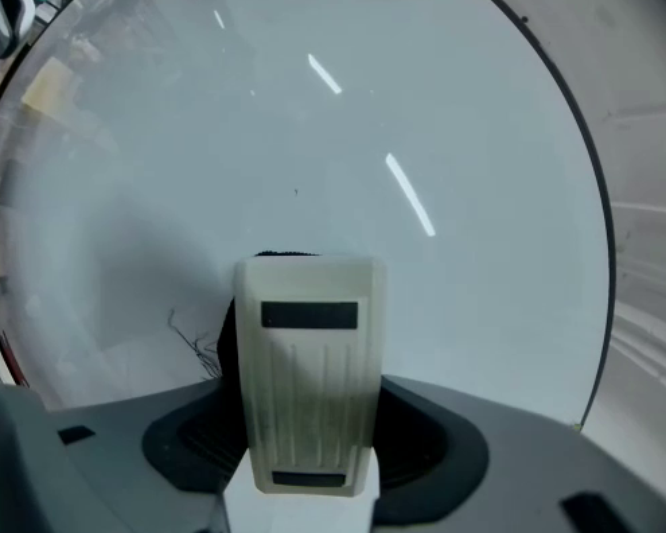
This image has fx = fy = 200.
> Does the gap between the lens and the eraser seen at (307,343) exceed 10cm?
No
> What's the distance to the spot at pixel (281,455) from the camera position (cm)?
6.6cm
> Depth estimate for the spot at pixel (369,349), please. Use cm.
7.3cm
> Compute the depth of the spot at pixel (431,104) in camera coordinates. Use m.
0.146m
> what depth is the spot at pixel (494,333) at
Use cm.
14.9cm
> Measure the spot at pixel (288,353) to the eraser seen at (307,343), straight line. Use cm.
0.8cm
